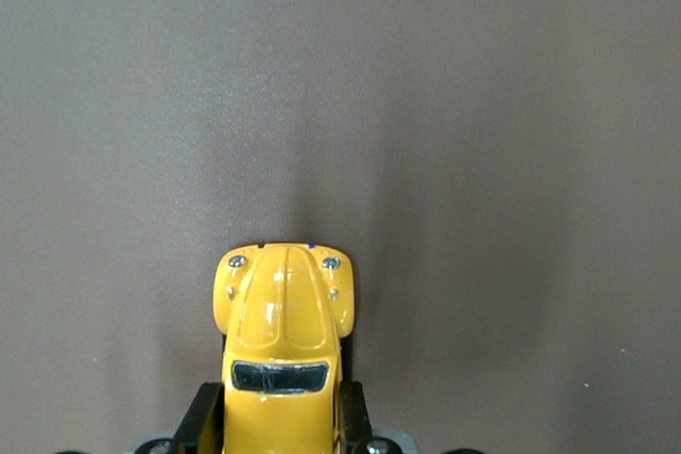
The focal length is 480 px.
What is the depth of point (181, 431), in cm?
13.0
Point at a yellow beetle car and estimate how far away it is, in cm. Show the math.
Location: (283, 295)
Edges: (222, 380), (341, 380)
Apparent size = 341 - 222 = 119 px
Real size ≈ 3.7 cm
Distance = focal length × real size / apparent size = 480 × 3.7 / 119 = 14.9 cm
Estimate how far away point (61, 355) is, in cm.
17.2
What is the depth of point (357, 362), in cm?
17.4
